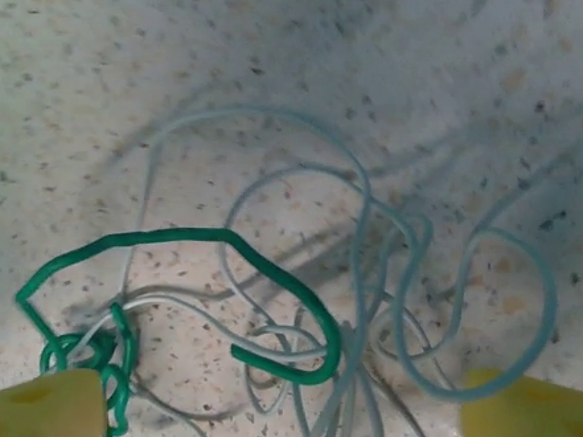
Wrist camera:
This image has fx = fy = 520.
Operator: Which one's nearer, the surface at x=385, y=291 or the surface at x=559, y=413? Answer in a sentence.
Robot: The nearer one is the surface at x=559, y=413.
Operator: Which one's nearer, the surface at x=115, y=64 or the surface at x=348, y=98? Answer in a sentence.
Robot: The nearer one is the surface at x=348, y=98.
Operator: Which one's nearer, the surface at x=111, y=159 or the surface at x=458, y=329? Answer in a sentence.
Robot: The nearer one is the surface at x=458, y=329.
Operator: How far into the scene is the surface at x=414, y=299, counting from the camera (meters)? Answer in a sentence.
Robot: That's 0.122 metres.
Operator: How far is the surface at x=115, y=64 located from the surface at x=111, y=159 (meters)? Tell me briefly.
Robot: Roughly 0.027 metres.
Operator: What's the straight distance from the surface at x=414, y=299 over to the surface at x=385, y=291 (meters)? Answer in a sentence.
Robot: It's about 0.007 metres.
